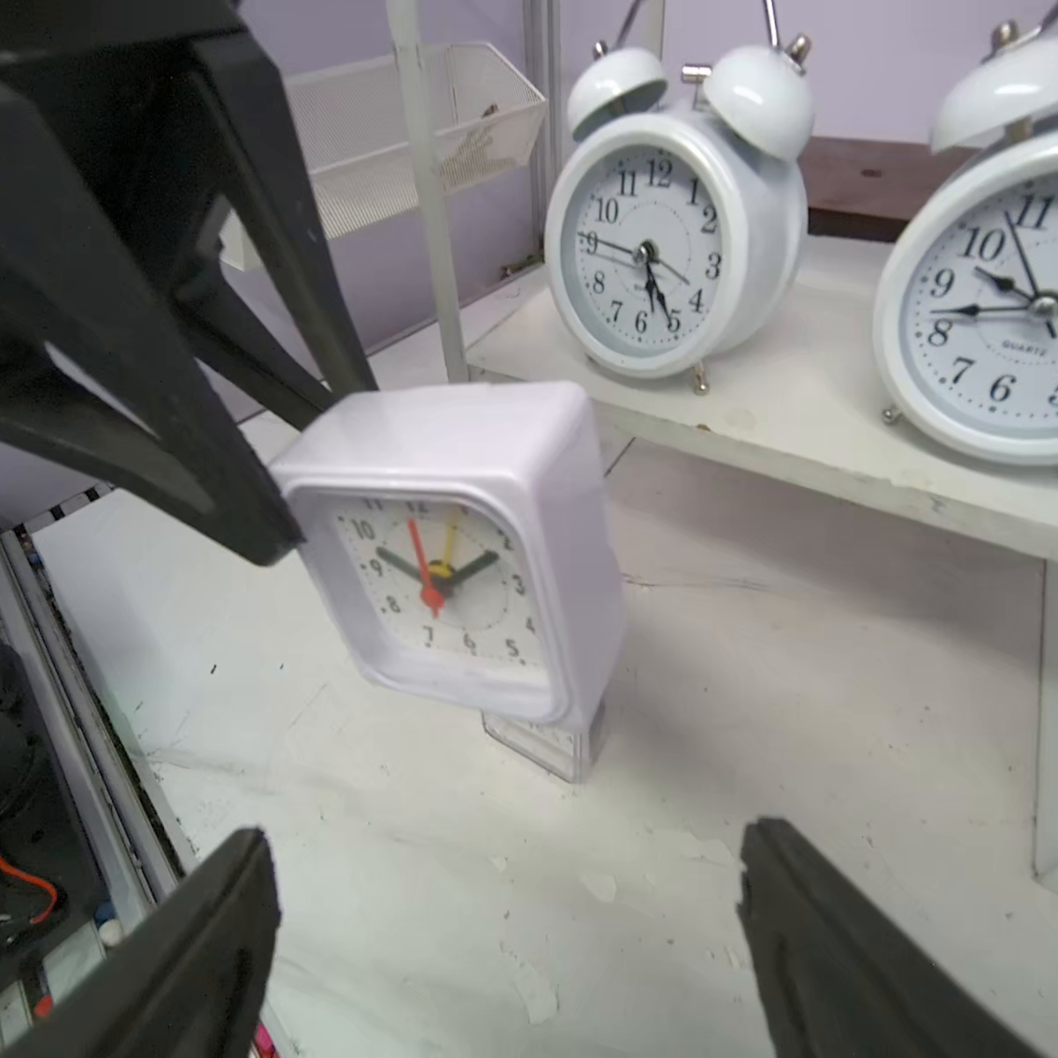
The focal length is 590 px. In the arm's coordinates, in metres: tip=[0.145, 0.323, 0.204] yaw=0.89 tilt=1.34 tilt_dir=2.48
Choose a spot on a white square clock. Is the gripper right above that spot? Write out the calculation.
White square clock: pixel (440, 487)
Going straight down, the gripper lands: below the image
Offset right in the image ≈ -0.007 m
Offset up in the image ≈ 0.036 m
Image right, in the arm's axes = (cos(yaw), sin(yaw)) = (cos(0.89), sin(0.89)) = (0.629, 0.777)
Image up, in the arm's axes = (-sin(yaw), cos(yaw)) = (-0.777, 0.629)
Move = offset right × image right + offset up × image up = -0.007 × (0.629, 0.777) + 0.036 × (-0.777, 0.629) = (-0.032, 0.017) m
New position = tip + move = (0.145, 0.323) + (-0.032, 0.017) = (0.113, 0.340) m
Distance to move = √((-0.032)² + 0.017²) = 0.036 m
Lined up (within 0.02 m)? 0.036 ≥ 0.02, so no
